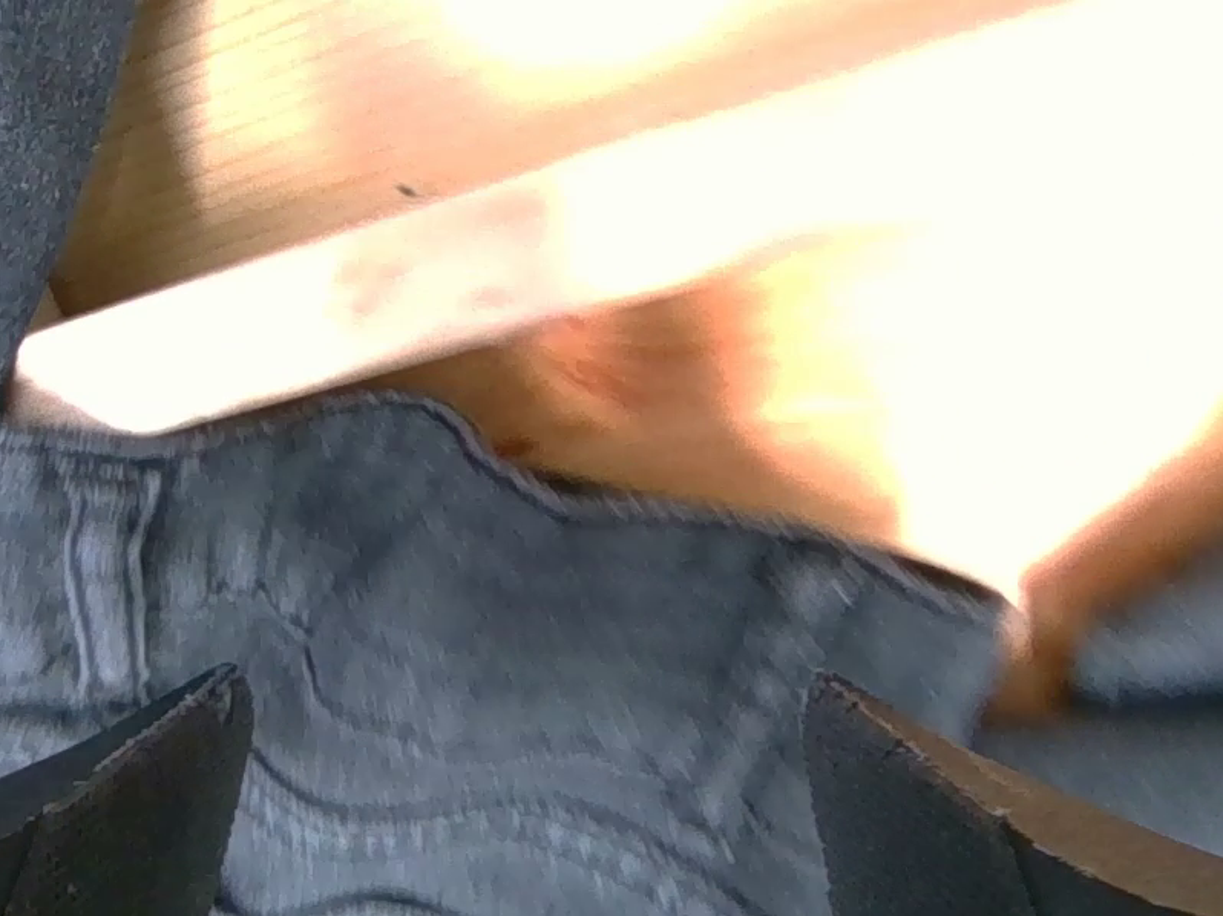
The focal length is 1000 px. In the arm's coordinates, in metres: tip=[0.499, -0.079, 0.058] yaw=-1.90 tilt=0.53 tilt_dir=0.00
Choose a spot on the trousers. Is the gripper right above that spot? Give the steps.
Trousers: at (454, 642)
Going straight down, the gripper lands at: (555, 610)
Offset right in the picture ≈ -0.018 m
Offset up in the picture ≈ -0.007 m
Picture right, in the arm's axes = (cos(yaw), sin(yaw)) = (cos(-1.90), sin(-1.90)) = (-0.323, -0.946)
Picture up, in the arm's axes = (-sin(yaw), cos(yaw)) = (0.946, -0.323)
Move = offset right × picture right + offset up × picture up = -0.018 × (-0.323, -0.946) + (-0.007) × (0.946, -0.323) = (-0.001, 0.019) m
New position = tip + move = (0.499, -0.079) + (-0.001, 0.019) = (0.498, -0.060) m
Length of the move = √((-0.001)² + 0.019²) = 0.019 m
Lined up (within 0.02 m)? 0.019 < 0.02, so yes
